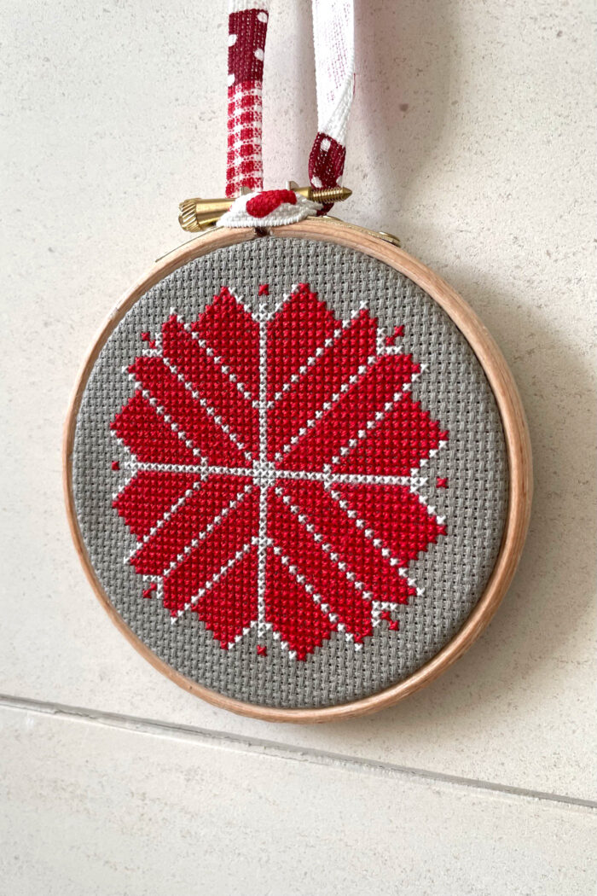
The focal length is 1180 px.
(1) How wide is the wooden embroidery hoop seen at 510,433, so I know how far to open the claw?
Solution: 105 millimetres
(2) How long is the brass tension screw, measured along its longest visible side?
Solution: 41 millimetres
